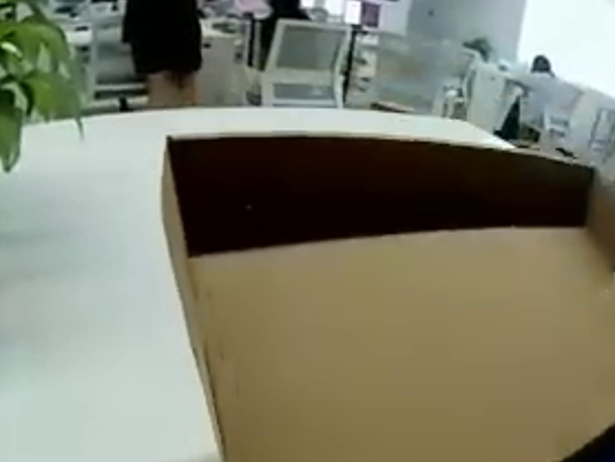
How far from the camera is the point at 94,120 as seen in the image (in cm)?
83.1

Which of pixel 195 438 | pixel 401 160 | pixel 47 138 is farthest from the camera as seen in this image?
pixel 47 138

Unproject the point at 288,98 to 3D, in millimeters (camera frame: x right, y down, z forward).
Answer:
(-95, -780, 2668)

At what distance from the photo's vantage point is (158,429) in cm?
25.7

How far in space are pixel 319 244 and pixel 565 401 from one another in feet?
0.466

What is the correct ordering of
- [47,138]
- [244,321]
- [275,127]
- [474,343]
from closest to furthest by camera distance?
1. [244,321]
2. [474,343]
3. [47,138]
4. [275,127]

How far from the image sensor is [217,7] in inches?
132.22

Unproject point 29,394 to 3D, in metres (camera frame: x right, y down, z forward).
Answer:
(-0.186, 0.104, 0.260)

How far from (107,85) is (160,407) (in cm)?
293.8

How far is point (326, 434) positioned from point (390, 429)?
25 millimetres

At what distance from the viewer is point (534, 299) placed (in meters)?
0.232

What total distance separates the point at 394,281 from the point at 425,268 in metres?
0.021

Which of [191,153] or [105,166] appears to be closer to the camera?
[191,153]

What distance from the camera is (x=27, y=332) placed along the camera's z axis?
1.020ft

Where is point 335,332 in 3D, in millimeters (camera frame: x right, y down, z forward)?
(11, 40, 184)

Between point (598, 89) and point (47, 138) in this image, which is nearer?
point (47, 138)

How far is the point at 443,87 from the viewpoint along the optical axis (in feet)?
10.122

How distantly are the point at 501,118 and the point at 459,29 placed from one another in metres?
2.383

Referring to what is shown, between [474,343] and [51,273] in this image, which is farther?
[51,273]

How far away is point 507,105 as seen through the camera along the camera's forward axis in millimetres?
4189

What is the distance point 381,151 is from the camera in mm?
216

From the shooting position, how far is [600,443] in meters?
0.191

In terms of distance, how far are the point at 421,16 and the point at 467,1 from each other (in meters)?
0.842
